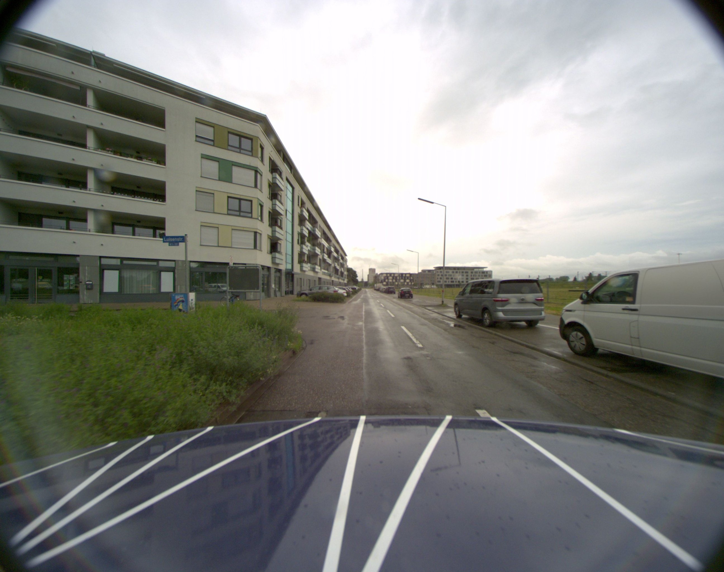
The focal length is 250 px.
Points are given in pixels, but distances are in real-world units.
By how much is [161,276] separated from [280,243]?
1213 cm

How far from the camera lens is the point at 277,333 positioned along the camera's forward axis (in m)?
5.42

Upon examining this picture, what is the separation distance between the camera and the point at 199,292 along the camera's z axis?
21.0 metres

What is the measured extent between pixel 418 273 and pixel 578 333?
45.4 m

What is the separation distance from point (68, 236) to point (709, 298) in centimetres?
2780

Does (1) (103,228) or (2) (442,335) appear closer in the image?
(2) (442,335)

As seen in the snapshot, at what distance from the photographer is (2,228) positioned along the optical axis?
49.9 ft

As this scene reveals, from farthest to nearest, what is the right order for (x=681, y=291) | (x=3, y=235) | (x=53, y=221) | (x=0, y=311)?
(x=53, y=221) → (x=3, y=235) → (x=0, y=311) → (x=681, y=291)

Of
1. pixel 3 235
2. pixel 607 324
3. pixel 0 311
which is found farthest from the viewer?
pixel 3 235

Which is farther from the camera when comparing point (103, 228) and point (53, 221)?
point (53, 221)

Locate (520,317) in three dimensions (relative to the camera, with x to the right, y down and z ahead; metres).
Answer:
(5.59, 1.01, 9.04)

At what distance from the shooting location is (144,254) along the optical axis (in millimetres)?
18817

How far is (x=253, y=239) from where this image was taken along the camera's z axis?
75.6ft

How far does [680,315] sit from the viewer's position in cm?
388

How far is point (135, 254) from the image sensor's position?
60.9 ft

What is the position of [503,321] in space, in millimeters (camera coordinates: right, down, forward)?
(4956, 1165, 9019)

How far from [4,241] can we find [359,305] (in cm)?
2238

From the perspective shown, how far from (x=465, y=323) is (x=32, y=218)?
1214 inches

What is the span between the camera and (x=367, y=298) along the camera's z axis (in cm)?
3126

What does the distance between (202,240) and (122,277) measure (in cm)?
583

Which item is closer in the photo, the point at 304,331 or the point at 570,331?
the point at 570,331

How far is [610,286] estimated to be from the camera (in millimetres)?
5093

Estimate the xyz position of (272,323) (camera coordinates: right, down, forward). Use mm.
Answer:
(-2149, 803, 6003)
